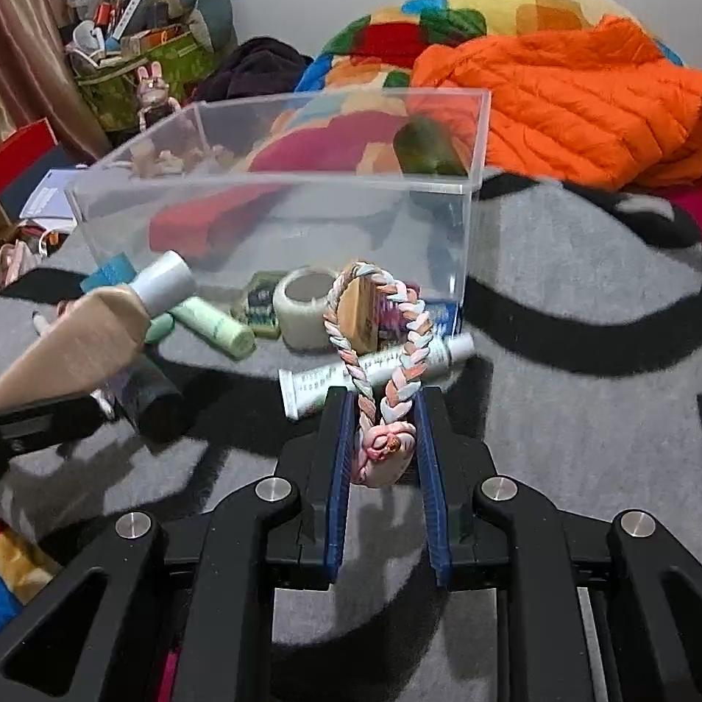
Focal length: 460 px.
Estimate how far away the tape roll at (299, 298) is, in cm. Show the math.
Physical size ~ 4.2 cm
Opposite edges: (298, 350), (306, 267)
Size in pixels = sqrt((306 - 298)**2 + (350 - 267)**2) = 83 px
Depth = focal length * physical size / size in pixels = 460 * 4.2 / 83 = 23.3 cm
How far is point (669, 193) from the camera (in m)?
0.49
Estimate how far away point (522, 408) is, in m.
0.18
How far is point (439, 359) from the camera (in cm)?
18.9
